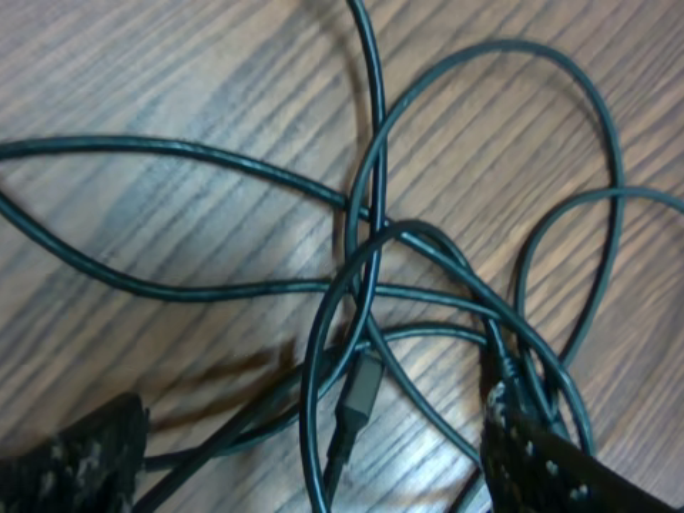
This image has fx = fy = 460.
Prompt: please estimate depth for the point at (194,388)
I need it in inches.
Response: 5.9in

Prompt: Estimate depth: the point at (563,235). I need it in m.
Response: 0.190m

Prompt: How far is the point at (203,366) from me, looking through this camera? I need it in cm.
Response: 15.0cm

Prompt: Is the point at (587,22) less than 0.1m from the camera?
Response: no

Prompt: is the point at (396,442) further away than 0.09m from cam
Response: yes

